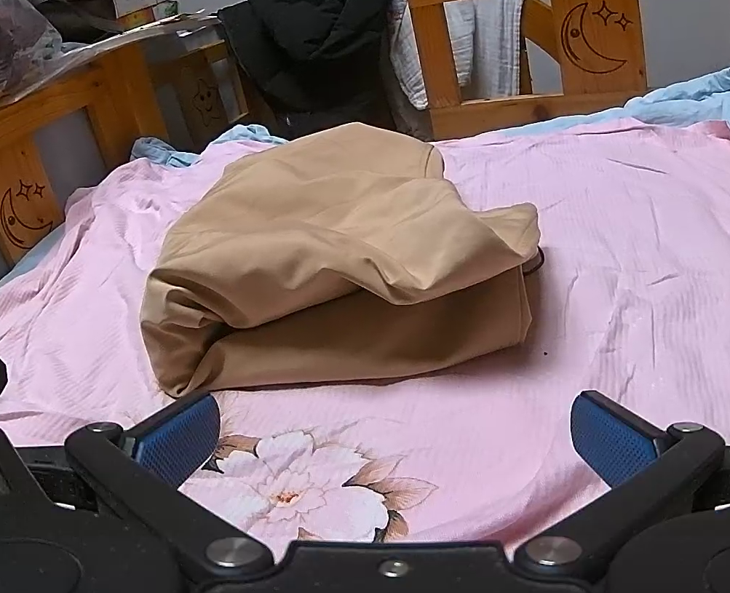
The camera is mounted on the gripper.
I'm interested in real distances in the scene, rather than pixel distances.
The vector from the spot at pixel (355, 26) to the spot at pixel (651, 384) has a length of 35.7 inches.
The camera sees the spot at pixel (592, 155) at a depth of 22.1 inches.
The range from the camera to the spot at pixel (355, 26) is 38.0 inches.
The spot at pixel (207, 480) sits 11.7 inches from the camera.
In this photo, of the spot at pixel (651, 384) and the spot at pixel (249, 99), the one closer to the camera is the spot at pixel (651, 384).
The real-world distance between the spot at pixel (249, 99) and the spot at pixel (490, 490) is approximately 46.0 inches.
